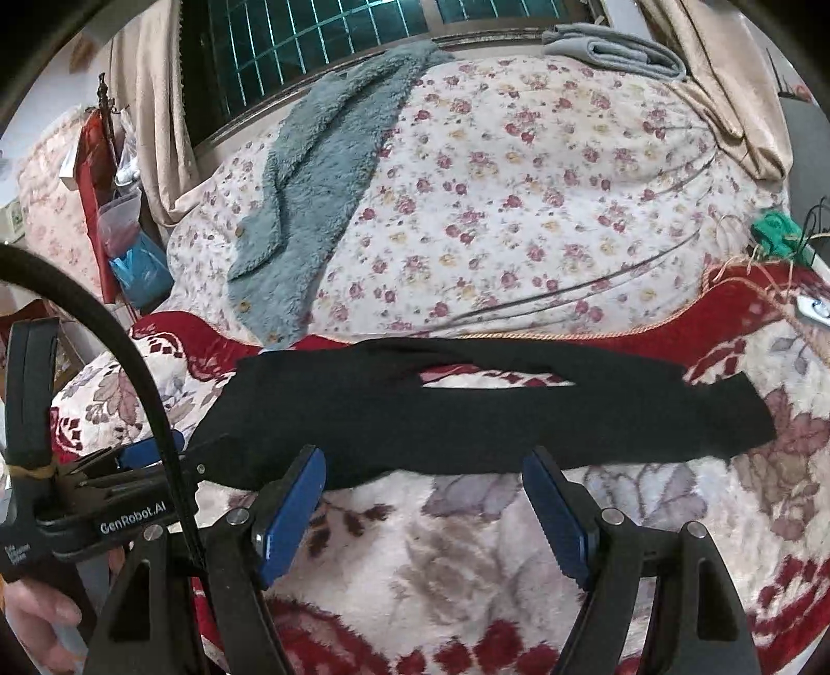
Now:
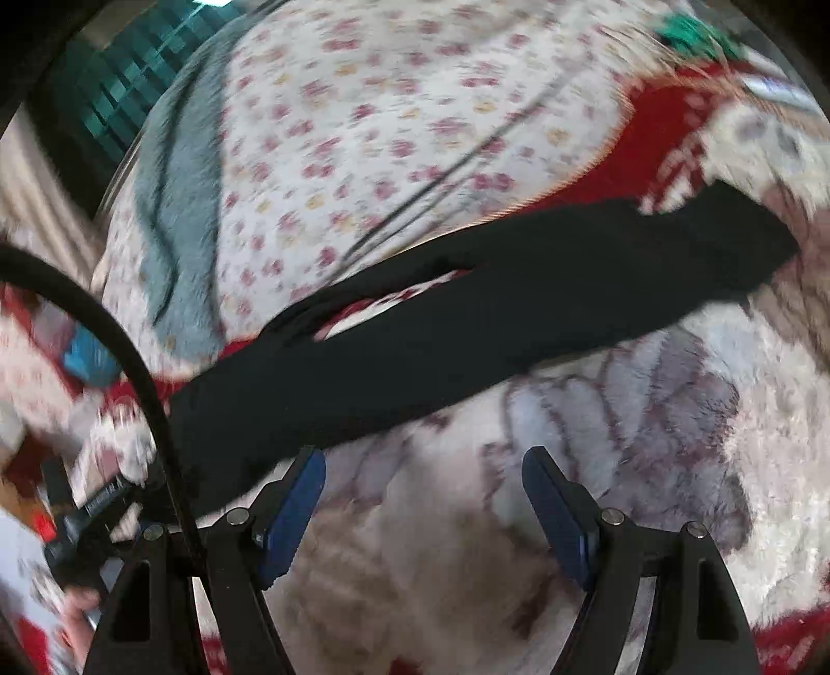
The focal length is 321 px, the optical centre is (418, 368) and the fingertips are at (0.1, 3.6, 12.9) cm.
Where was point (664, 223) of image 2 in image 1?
[692, 389]
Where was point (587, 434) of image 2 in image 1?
[627, 506]
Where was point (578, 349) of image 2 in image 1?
[628, 459]
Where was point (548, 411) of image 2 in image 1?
[606, 490]
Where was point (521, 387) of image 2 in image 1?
[594, 473]
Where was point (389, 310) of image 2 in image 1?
[504, 389]
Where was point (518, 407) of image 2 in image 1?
[591, 483]
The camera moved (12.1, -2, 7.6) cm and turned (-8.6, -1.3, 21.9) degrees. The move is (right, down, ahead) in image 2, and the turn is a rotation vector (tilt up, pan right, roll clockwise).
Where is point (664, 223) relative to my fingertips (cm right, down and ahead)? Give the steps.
In image 1: (692, 389)
Lens distortion: too large to triangulate
Depth by eye ≈ 18.8 cm
Right of the camera ≈ 20.7 cm
Down from the camera ≈ -12.2 cm
From the fingertips = (right, down, depth) − fingertips = (20.7, -12.2, 18.8) − (0.1, 3.6, 12.9) = (20.6, -15.8, 5.9) cm
Would closing now pinch that exact spot? no
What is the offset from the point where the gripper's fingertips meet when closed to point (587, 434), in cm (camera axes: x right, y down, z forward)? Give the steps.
In image 1: (627, 506)
Lens distortion: too large to triangulate
Depth by eye ≈ 13.2 cm
Right of the camera ≈ 7.9 cm
Down from the camera ≈ 3.1 cm
From the fingertips = (right, down, depth) − fingertips = (7.9, 3.1, 13.2) − (0.1, 3.6, 12.9) = (7.8, -0.5, 0.3) cm
Would closing now pinch that exact spot? no
